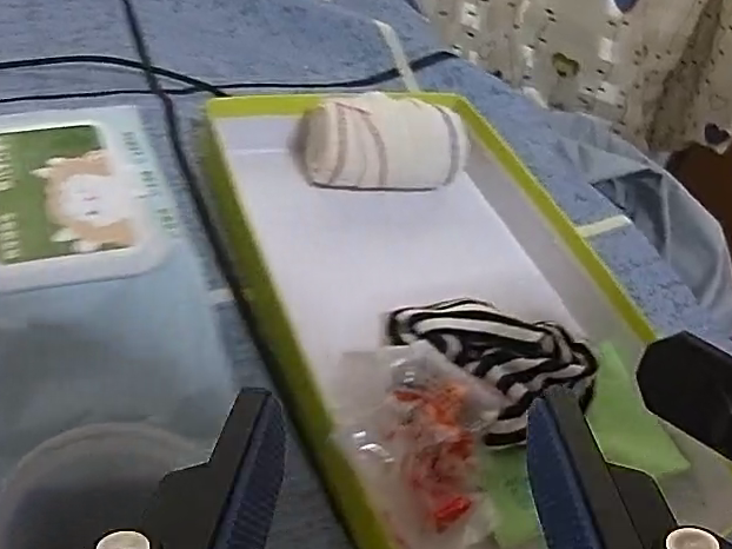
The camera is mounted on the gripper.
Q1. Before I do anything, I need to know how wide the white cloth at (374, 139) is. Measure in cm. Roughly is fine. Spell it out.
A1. five centimetres

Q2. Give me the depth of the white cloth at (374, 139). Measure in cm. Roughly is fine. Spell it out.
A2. thirty-five centimetres

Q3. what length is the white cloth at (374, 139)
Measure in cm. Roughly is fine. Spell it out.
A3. eight centimetres

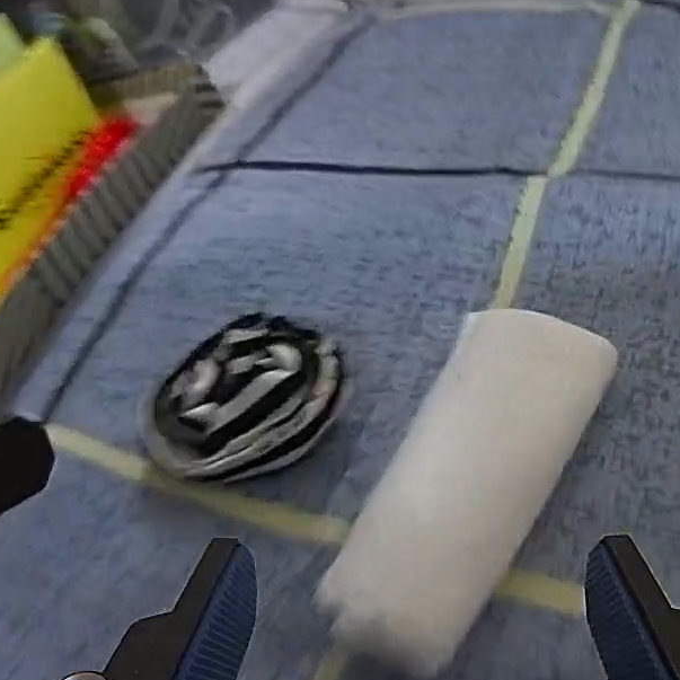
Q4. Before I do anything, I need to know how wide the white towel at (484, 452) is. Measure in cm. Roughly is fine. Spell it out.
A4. four centimetres

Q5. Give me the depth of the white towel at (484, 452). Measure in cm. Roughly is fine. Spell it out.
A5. seventeen centimetres

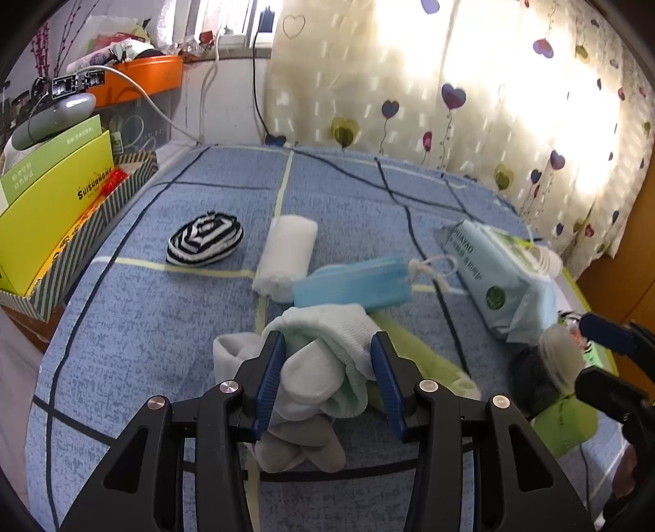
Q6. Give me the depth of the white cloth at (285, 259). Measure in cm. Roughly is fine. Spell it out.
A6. twenty centimetres

